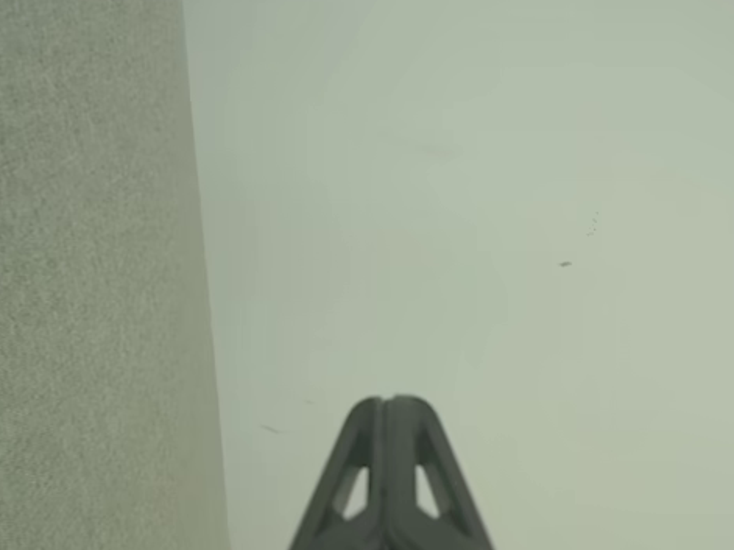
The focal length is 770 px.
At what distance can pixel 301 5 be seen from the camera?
1.701 feet

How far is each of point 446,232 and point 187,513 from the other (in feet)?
0.979

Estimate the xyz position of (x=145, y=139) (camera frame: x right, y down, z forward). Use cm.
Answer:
(-8.2, -5.0, 28.7)

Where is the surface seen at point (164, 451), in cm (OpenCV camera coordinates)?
(-8.9, 7.7, 32.7)

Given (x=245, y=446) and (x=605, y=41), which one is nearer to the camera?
(x=605, y=41)

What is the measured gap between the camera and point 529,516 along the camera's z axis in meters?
0.659

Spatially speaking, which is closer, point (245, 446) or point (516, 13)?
point (516, 13)

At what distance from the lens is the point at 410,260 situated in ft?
1.929

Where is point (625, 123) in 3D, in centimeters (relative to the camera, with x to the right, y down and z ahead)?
(17.6, -10.3, 52.8)

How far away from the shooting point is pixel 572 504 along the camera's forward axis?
636 mm

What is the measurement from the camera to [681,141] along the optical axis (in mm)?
526

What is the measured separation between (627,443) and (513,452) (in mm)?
93

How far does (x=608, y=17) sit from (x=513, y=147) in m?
0.101

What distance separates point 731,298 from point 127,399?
0.455 meters

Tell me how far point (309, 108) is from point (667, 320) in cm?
30.9

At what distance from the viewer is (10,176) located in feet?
0.624

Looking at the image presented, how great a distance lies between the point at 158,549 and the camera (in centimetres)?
32.4

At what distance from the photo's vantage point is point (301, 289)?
60.9 cm

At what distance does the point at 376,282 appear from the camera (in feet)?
1.968

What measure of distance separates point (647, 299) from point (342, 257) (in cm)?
23.3
